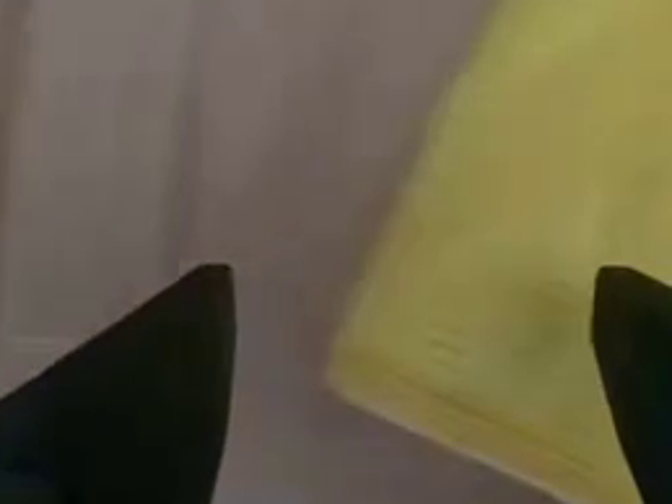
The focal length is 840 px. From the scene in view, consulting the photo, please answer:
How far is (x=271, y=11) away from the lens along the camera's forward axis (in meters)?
0.124

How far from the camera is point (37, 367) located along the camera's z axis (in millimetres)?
124

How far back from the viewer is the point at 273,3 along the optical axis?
0.124 metres

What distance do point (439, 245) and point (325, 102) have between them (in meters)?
0.027

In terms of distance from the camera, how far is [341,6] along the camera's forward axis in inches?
4.90

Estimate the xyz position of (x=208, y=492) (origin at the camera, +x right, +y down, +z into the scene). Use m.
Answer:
(-0.015, 0.028, 0.102)

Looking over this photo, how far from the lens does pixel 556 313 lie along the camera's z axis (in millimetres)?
127

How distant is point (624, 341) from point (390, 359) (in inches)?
1.53

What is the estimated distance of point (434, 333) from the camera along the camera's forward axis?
0.126 metres

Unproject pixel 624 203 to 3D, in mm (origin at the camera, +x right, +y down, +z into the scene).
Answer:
(43, -7, 127)

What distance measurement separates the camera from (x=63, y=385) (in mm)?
74

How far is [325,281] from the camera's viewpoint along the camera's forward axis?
125 millimetres

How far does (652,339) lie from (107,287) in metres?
0.075

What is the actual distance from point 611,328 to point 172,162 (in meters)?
0.065

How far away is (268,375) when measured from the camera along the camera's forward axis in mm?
125

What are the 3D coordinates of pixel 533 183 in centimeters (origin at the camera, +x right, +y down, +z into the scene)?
(3.0, -1.0, 12.6)

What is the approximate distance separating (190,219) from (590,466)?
0.069 metres

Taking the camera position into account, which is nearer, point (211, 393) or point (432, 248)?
point (211, 393)

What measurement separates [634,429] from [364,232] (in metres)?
0.047
